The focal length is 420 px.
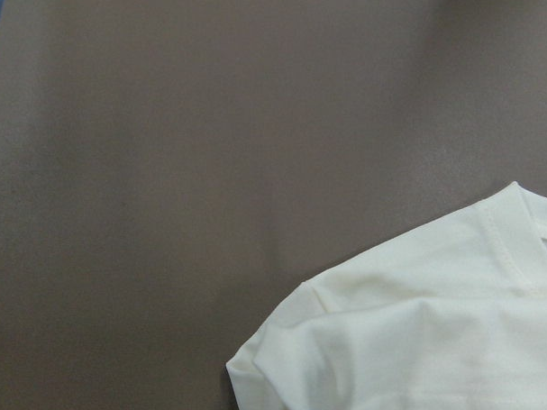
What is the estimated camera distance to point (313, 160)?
252mm

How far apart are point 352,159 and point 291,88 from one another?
0.206 feet

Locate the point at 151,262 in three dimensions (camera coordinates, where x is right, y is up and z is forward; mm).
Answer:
(-67, -32, 231)

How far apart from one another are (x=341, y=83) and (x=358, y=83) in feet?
0.03

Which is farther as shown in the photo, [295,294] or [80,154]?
[80,154]

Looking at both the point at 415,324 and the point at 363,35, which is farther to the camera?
the point at 363,35

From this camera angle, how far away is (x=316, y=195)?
24.3cm

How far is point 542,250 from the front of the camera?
22.6 centimetres

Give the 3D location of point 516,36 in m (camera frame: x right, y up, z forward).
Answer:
(0.164, 0.114, 0.281)

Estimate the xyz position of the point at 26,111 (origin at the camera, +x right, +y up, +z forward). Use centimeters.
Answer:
(-15.7, 6.0, 26.9)

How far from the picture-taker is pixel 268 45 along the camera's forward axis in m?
0.28

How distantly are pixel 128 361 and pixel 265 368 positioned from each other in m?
0.08

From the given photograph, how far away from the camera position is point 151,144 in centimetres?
25.8

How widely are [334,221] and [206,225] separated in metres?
0.07

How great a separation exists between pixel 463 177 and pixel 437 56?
3.46 inches

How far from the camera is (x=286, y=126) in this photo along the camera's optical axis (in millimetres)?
261

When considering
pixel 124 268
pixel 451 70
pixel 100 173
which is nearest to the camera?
pixel 124 268

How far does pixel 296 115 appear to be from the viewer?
26.3cm

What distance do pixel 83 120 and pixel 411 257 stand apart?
214mm

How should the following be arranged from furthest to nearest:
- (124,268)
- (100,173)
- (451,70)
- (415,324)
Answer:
(451,70), (100,173), (124,268), (415,324)

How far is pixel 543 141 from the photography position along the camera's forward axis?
0.826 ft

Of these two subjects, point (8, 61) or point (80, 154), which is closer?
point (80, 154)

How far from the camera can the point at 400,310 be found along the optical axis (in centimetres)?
20.1
